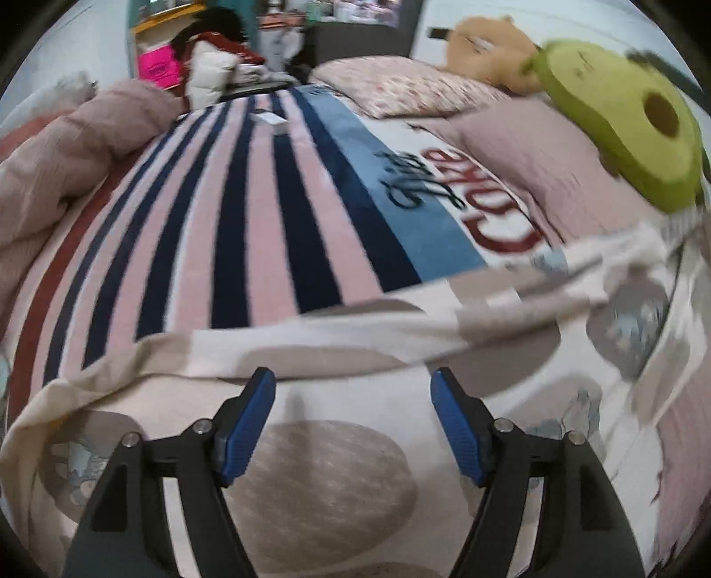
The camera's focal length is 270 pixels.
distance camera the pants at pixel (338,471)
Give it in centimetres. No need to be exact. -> I'd estimate 12 centimetres.
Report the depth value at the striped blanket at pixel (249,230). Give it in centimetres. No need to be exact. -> About 23 centimetres from the camera.
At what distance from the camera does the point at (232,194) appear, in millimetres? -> It's roughly 275 millimetres from the lens.
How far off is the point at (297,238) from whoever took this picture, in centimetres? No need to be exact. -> That's 23 centimetres.
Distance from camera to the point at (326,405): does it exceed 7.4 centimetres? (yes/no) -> Yes.
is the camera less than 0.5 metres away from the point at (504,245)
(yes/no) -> Yes.
